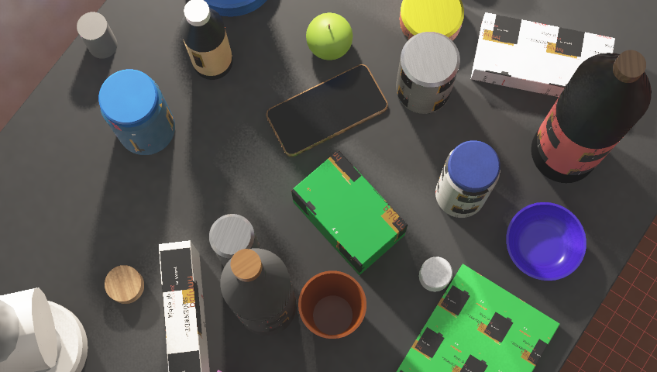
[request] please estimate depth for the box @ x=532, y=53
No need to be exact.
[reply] about 1.3 metres
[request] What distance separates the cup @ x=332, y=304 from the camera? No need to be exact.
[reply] about 1.3 metres
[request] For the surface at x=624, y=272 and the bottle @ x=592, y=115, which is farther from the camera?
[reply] the surface at x=624, y=272
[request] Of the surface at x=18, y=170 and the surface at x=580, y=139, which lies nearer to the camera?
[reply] the surface at x=580, y=139
